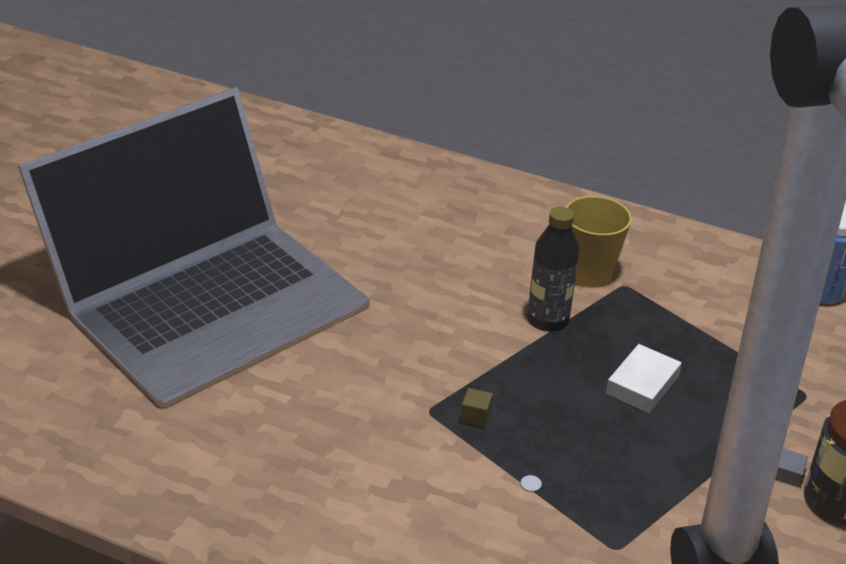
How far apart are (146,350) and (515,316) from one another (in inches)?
18.72

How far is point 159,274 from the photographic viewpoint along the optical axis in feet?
6.03

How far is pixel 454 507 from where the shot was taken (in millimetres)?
1552

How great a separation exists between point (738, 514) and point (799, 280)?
0.27 meters

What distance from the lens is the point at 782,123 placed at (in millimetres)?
3438

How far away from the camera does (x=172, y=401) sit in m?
1.66

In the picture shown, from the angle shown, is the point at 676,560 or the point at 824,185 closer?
the point at 824,185

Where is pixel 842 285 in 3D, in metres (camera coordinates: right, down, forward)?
(0.557, 0.004, 1.848)

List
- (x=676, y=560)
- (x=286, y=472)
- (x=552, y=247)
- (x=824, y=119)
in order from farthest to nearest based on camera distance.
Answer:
(x=552, y=247) → (x=286, y=472) → (x=676, y=560) → (x=824, y=119)

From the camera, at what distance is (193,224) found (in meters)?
1.86

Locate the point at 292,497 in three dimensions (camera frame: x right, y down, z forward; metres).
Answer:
(-0.146, 0.241, 1.553)

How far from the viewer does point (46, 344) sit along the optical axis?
173.7cm

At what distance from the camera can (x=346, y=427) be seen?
1.64 metres

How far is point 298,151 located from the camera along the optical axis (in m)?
2.11

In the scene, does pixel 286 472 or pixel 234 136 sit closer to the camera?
pixel 286 472

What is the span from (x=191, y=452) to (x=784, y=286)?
2.446ft

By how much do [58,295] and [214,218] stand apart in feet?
0.75
